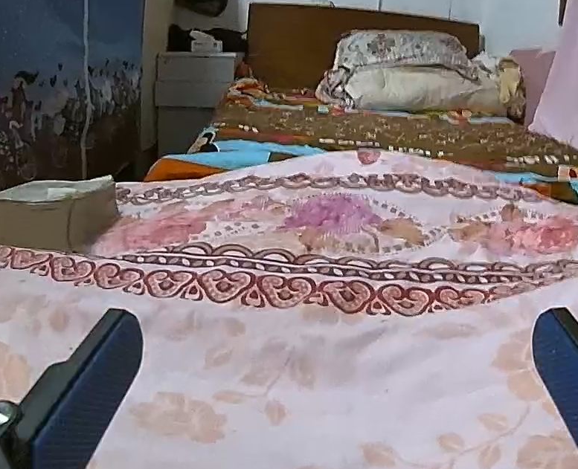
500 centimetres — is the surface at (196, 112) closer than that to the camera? yes
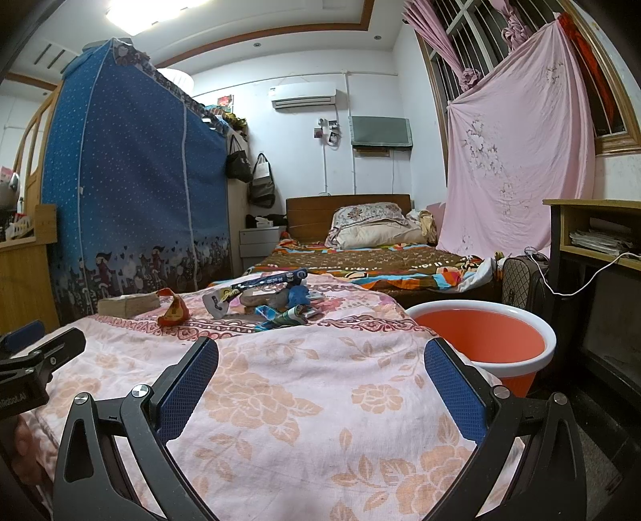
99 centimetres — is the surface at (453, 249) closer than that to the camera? no
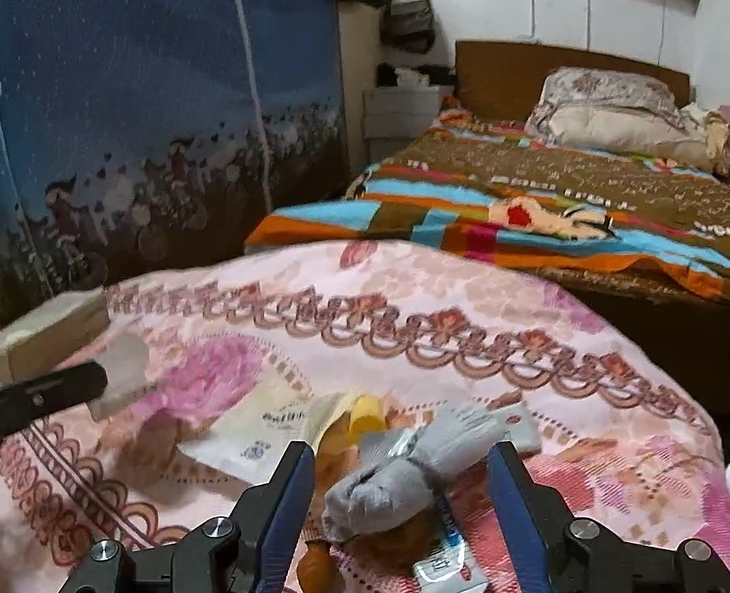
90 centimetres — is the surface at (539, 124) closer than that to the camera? no
